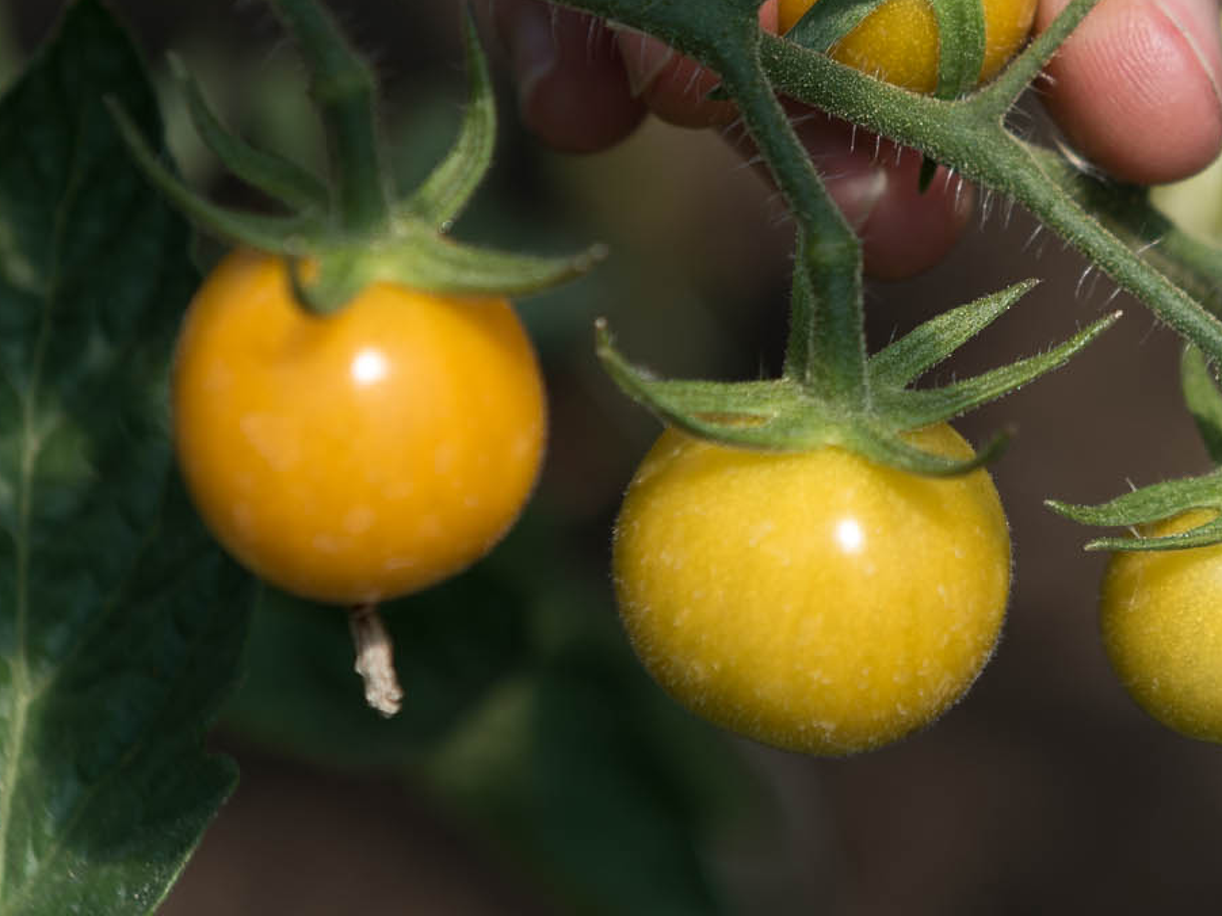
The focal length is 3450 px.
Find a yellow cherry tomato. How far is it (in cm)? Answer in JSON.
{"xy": [809, 587], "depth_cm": 23.5}
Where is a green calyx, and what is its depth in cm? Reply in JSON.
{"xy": [863, 409], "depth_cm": 24.0}
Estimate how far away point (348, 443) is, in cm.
21.6
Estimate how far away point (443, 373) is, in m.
0.218
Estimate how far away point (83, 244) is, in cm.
24.2
